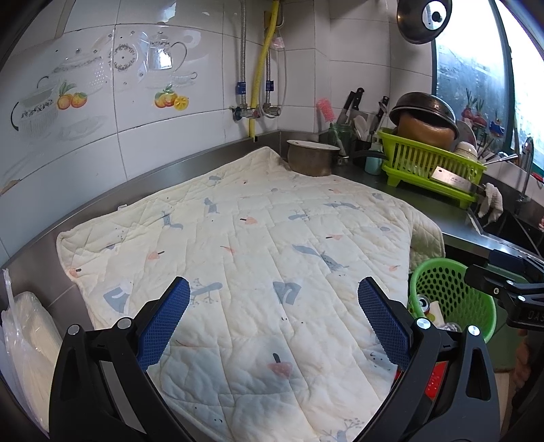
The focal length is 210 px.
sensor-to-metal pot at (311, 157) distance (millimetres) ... 635
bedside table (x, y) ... not in this picture
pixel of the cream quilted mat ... (245, 265)
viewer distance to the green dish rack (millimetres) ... 518
